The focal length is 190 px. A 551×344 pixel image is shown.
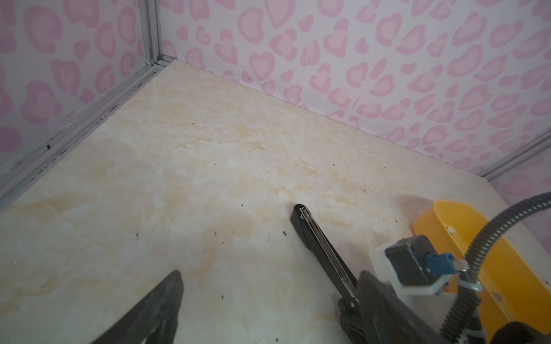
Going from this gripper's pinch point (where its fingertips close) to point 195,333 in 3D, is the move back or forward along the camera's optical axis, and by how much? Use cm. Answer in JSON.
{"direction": "forward", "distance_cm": 11.1}

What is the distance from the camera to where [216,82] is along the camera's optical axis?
1.694 feet

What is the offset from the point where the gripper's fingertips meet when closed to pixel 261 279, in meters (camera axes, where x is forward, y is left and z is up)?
(0.163, 0.009, -0.084)

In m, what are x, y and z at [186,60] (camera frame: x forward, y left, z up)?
(0.557, 0.234, 0.302)

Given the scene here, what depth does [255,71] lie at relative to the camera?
0.561 meters

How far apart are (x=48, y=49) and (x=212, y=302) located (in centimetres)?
43.0

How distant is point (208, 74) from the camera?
53.0 centimetres

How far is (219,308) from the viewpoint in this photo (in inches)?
8.83

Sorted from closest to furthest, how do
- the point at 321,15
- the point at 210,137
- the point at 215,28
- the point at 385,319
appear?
the point at 385,319, the point at 210,137, the point at 321,15, the point at 215,28

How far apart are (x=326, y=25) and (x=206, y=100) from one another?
1.121ft

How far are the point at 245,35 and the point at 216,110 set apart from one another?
219 mm

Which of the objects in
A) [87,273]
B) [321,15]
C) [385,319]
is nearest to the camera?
[385,319]

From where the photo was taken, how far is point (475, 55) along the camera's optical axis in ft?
1.605

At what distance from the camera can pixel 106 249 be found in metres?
0.224

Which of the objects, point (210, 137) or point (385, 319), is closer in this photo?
point (385, 319)

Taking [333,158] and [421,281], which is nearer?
[421,281]

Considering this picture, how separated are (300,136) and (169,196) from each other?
0.327 metres

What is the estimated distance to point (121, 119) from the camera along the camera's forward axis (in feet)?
1.128

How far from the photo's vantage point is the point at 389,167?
0.534 m

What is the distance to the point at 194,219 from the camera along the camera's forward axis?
0.278m

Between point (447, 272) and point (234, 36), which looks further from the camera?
point (234, 36)

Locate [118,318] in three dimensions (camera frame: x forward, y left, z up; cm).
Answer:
(19.3, 15.0, -13.8)

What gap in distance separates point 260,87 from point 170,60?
0.856 ft

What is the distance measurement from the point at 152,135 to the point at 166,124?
0.037 m

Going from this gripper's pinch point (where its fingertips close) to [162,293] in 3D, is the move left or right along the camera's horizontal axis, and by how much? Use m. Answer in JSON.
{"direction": "left", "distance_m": 0.042}

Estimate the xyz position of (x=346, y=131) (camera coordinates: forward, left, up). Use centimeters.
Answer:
(58.6, -23.9, 11.5)

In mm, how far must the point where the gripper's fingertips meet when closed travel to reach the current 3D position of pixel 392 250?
139
